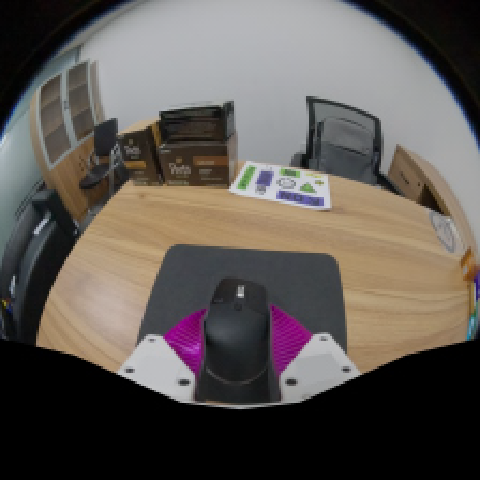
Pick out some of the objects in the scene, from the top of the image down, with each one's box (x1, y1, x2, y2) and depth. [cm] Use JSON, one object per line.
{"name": "black chair", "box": [291, 96, 403, 195], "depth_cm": 62.5}
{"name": "brown cardboard box", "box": [118, 118, 163, 186], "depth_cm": 30.7}
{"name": "black chair", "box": [79, 118, 129, 216], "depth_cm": 125.0}
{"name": "brown cardboard box", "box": [159, 133, 238, 189], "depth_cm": 34.0}
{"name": "white sticker sheet", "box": [229, 161, 332, 210], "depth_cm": 37.7}
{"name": "black mouse pad", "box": [137, 244, 347, 351], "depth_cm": 23.2}

